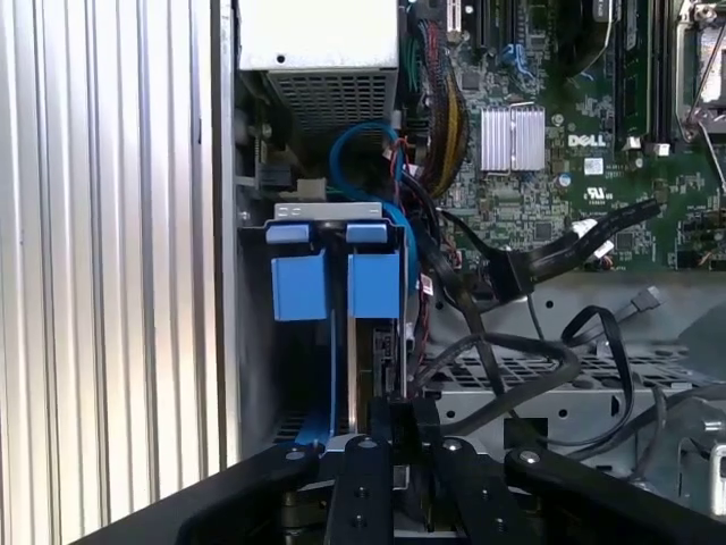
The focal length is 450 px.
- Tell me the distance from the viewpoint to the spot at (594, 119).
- 311 millimeters
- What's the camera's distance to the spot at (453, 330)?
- 332 millimeters
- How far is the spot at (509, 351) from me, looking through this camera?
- 333 millimeters
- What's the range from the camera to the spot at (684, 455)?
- 204 millimeters
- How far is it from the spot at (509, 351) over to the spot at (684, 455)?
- 137 millimeters
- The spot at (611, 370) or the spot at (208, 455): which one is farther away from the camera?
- the spot at (208, 455)
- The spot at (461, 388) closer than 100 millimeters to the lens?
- no
